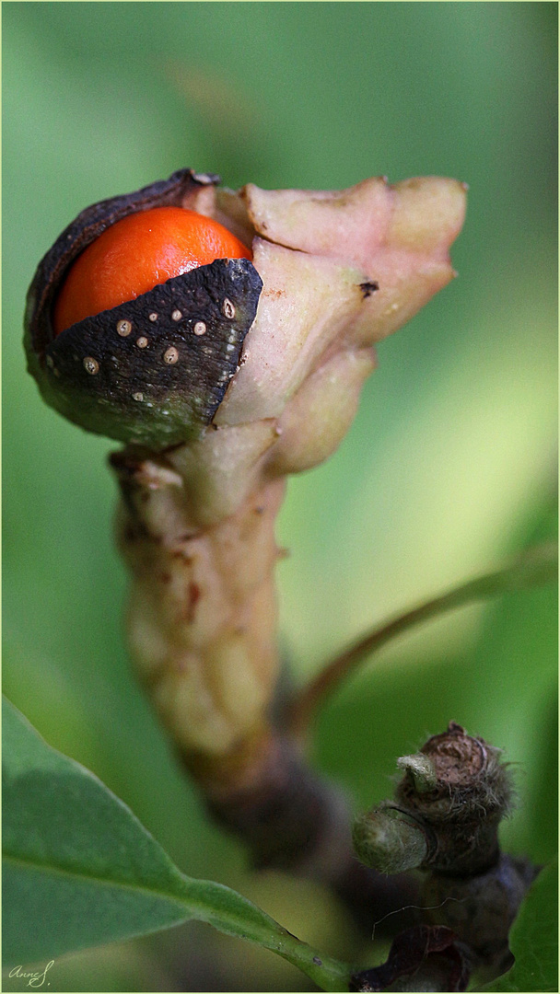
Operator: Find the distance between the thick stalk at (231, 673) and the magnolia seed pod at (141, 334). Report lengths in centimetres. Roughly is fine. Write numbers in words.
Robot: two centimetres
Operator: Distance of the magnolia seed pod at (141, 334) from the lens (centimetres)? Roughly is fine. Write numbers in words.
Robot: five centimetres
